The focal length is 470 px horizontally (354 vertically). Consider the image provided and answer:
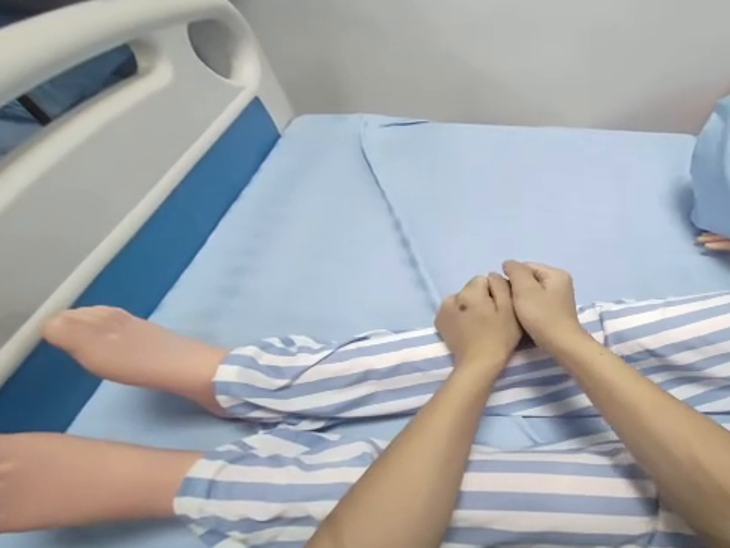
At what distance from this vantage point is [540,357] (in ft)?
1.33

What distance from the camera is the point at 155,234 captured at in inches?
24.68

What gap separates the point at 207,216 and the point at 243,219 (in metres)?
0.04

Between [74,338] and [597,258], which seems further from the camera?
[597,258]

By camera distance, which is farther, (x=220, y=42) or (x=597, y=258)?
(x=220, y=42)

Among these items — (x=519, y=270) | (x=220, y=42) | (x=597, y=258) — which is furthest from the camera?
(x=220, y=42)

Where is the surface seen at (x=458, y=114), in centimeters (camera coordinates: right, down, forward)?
(24.6, -53.5, 121.2)

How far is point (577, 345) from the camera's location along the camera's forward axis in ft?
1.07

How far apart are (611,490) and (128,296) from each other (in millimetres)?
525

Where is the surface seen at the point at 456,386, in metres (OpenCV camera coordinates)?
(0.067, 0.108, 0.335)

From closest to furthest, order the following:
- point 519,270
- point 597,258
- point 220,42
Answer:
point 519,270 < point 597,258 < point 220,42

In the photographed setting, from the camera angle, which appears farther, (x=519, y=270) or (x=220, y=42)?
(x=220, y=42)

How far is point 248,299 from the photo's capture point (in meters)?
0.61

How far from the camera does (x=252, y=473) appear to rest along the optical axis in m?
0.39

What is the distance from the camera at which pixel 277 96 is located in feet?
2.95

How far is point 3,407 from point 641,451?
1.610 feet

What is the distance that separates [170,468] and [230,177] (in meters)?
0.52

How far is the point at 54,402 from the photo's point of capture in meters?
0.51

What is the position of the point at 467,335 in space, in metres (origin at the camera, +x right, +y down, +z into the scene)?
(0.085, 0.067, 0.379)

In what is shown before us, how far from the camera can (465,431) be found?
31.2cm

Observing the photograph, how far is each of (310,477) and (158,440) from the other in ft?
0.63

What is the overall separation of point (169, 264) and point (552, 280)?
1.490 ft

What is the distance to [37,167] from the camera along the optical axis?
1.661ft
